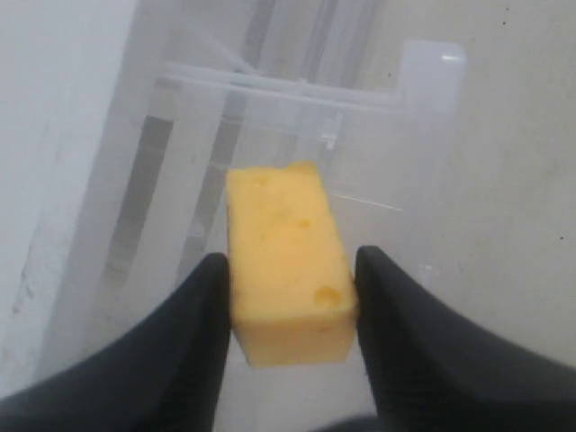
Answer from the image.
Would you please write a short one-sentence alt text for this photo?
A robot gripper's dark fingers are positioned around a yellow sponge above a clear plastic container.
0.2 m: is the yellow sponge at (285, 260) farther than that from the camera?
Nope
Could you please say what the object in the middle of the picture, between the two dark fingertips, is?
A yellow sponge
depth from camera for point (414, 141)
No need to be exact.
Point (414, 141) sits about 0.35 m away.
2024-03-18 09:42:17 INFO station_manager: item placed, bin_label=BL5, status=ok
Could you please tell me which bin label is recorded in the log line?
BL5
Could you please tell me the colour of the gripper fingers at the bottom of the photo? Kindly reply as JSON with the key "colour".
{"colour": "black"}
